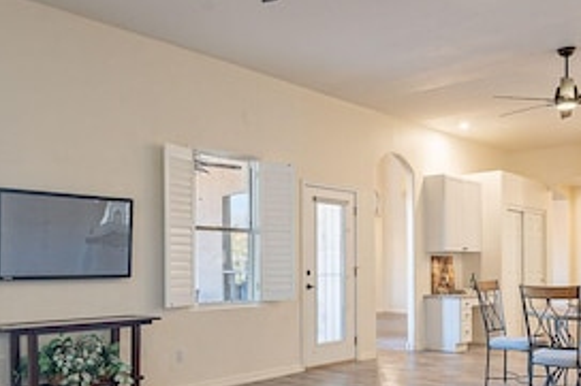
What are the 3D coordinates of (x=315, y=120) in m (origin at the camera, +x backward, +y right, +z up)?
(-7.08, 0.27, 0.77)

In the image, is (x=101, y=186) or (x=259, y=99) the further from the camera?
(x=259, y=99)

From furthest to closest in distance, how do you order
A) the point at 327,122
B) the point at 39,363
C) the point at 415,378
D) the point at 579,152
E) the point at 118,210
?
the point at 579,152 → the point at 327,122 → the point at 415,378 → the point at 118,210 → the point at 39,363

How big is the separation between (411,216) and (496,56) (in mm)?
2944

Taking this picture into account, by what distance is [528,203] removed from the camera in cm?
964

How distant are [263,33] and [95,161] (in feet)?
5.64

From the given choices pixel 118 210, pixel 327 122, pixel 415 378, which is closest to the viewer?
pixel 118 210

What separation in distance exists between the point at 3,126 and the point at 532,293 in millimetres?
4086

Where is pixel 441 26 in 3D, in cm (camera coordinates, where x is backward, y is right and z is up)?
(-522, 120, 130)

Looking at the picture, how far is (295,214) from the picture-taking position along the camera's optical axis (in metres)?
6.64

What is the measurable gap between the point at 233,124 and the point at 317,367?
2719 millimetres

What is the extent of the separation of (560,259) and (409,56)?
6.45 metres

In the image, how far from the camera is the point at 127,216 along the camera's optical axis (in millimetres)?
5162

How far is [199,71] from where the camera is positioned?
590 cm

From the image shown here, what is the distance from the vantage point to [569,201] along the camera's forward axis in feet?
35.9

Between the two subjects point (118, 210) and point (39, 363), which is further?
point (118, 210)

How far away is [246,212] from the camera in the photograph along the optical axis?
247 inches

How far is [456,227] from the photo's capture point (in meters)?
8.41

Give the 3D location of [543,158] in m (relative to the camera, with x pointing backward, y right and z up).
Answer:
(-10.16, 4.02, 0.50)

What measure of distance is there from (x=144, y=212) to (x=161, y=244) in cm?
31

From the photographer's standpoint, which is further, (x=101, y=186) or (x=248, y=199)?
(x=248, y=199)

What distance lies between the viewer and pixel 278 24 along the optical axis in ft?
16.9

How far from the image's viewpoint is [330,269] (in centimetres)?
722
